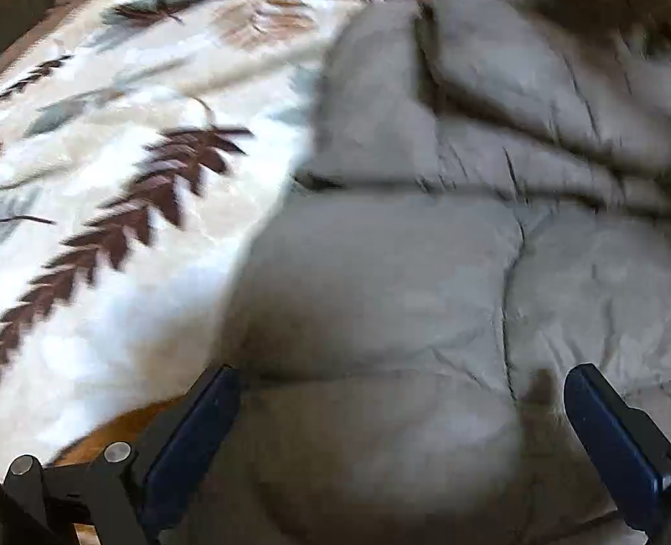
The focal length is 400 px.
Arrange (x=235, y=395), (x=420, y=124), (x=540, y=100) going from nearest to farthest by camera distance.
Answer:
(x=235, y=395) < (x=540, y=100) < (x=420, y=124)

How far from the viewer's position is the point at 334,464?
0.309ft

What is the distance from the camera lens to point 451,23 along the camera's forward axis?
152 mm

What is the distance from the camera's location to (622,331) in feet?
0.36

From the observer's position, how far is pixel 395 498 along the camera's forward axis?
0.09 metres

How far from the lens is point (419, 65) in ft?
0.57

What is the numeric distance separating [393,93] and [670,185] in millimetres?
148

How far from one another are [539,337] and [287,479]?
0.278 feet

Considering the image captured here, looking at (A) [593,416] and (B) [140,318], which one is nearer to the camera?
(A) [593,416]

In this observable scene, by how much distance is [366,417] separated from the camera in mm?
99

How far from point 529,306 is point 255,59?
0.28m

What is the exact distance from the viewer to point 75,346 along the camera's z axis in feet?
0.50

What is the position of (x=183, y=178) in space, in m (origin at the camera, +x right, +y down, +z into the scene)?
(-0.086, -0.050, 0.205)

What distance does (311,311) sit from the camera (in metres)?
0.11

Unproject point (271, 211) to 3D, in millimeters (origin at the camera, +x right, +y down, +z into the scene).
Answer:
(-32, -30, 196)

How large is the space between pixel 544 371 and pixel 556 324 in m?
0.02

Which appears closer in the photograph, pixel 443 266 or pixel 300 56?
pixel 443 266

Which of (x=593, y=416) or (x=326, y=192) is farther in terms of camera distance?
(x=326, y=192)

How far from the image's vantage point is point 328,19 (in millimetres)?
347

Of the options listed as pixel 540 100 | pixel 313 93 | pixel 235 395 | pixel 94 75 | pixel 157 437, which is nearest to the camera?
pixel 157 437

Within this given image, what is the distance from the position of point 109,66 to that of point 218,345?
34.0cm

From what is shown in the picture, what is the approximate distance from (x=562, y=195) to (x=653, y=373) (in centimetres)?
9.2

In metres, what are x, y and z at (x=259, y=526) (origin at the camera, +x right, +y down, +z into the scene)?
(-0.023, 0.067, 0.088)
